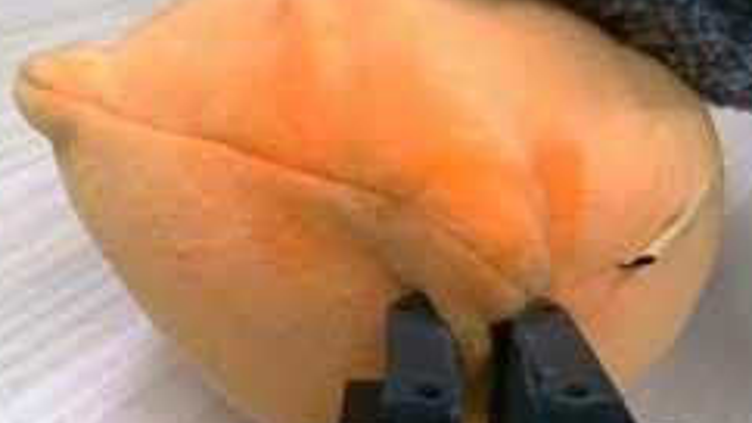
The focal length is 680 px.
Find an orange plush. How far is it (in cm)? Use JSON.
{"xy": [365, 132], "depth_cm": 10.3}
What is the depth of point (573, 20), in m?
0.125
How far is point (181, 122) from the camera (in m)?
0.100
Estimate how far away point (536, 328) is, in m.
0.091
